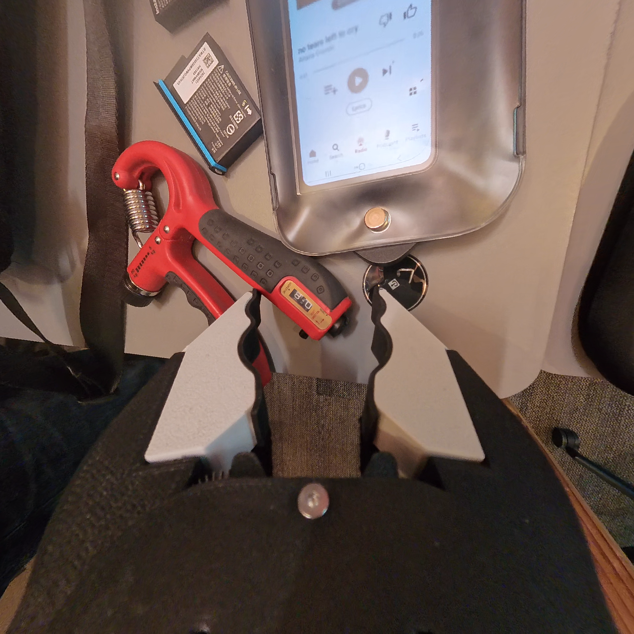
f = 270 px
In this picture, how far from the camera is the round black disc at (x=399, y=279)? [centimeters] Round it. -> 14cm
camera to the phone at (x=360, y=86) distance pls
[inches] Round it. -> 4in
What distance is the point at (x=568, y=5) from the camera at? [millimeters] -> 109mm
